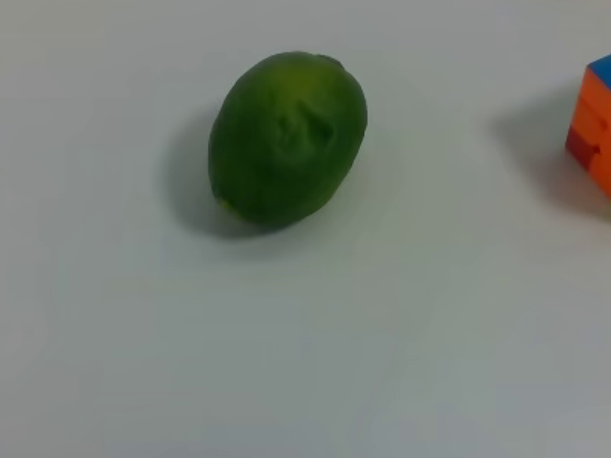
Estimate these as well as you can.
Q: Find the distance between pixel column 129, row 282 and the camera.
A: Pixel column 129, row 282 sits about 344 mm away.
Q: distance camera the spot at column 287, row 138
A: About 318 mm from the camera.
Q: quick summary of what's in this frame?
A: A green, lime-like fruit sits on a plain pale grey surface, with part of an orange and blue cube cut off at the right edge.
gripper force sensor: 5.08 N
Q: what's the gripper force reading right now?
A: The gripper force reads 5.08 N.
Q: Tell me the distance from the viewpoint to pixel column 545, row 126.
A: Approximately 371 mm.
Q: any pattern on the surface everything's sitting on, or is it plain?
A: plain, no pattern
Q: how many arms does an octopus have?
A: An octopus has eight arms.
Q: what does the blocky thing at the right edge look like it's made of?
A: It looks like it's made of plastic.
